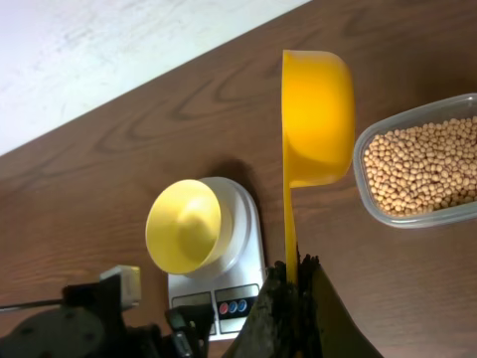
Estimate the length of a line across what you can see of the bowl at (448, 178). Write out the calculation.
Physical size ~ 12.0 cm
Edges: (428, 105), (460, 219)
Apparent size = sqrt((460 - 428)**2 + (219 - 105)**2) = 118 px
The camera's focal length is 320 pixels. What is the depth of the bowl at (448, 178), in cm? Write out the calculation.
Depth = focal length * physical size / apparent size = 320 * 12.0 / 118 = 32.5 cm
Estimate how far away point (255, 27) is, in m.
0.567
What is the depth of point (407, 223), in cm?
31.1
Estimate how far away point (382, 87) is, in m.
0.441
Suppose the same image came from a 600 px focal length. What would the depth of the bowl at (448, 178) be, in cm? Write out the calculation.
Depth = focal length * physical size / apparent size = 600 * 12.0 / 118 = 61.0 cm
